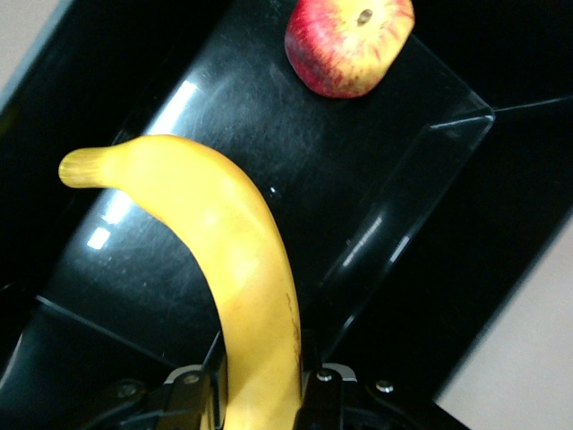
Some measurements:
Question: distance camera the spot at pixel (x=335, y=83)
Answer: Around 19.3 centimetres.

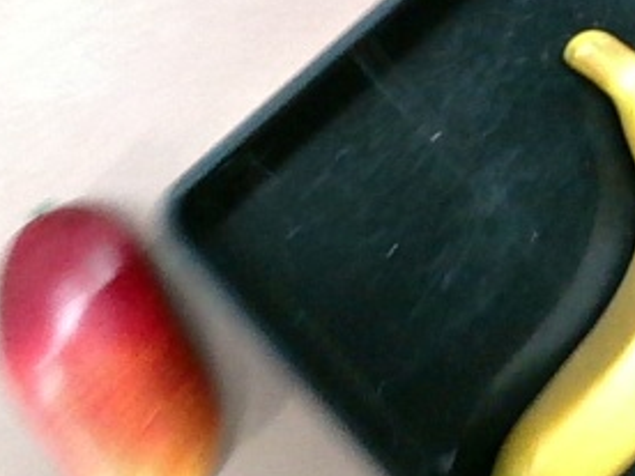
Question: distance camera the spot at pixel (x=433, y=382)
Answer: Around 36.9 centimetres.

